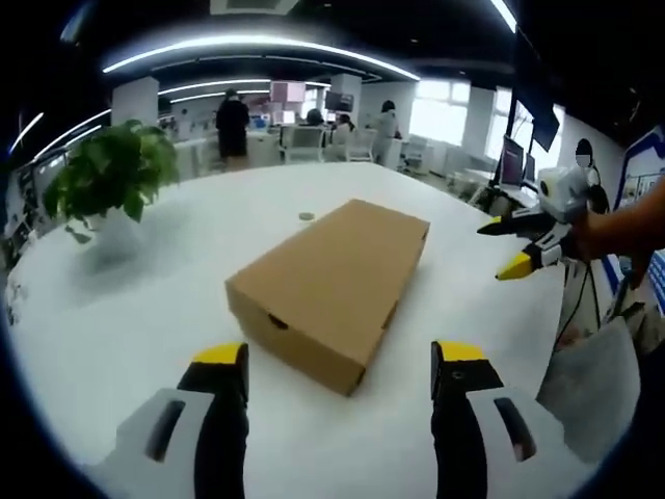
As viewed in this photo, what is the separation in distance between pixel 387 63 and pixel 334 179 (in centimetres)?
487.1

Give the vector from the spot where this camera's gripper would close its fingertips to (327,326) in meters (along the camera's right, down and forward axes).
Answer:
(-0.008, 0.014, 0.047)

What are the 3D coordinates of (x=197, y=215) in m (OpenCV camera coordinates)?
(-0.386, -0.087, 0.500)

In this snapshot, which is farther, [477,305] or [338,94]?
[338,94]

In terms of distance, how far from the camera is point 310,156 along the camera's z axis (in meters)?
2.593

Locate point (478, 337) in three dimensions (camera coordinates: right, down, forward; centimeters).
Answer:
(21.0, 13.6, 26.6)

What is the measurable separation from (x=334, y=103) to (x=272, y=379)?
3.887 m

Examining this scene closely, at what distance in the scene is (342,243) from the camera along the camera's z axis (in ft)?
0.916

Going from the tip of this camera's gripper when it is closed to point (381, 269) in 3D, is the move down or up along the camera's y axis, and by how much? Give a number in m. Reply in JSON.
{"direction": "up", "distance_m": 0.026}

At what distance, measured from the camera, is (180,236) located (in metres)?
0.412

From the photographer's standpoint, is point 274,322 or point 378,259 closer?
point 274,322

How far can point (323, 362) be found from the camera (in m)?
0.170

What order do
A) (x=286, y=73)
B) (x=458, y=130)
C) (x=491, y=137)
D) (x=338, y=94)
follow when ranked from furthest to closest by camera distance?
(x=286, y=73) > (x=458, y=130) > (x=491, y=137) > (x=338, y=94)

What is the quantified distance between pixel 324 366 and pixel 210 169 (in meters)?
3.198

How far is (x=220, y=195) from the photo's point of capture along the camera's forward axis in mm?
625

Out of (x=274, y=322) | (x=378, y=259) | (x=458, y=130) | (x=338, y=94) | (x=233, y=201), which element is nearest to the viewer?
(x=274, y=322)

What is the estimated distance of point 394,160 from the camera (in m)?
3.962

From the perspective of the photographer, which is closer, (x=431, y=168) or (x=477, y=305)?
(x=477, y=305)

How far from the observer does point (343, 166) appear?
1.062m

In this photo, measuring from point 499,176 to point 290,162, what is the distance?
7.714 feet

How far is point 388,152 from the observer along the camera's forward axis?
12.350 ft

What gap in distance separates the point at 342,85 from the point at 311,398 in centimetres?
664.7

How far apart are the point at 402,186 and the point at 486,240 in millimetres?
444

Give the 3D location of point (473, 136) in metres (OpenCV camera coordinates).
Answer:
(2.876, -2.407, 3.670)

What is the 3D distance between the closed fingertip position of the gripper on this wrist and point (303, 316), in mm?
61

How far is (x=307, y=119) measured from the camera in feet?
7.750

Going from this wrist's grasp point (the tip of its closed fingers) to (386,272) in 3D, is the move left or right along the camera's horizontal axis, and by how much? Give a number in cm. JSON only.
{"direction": "right", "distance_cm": 5.3}
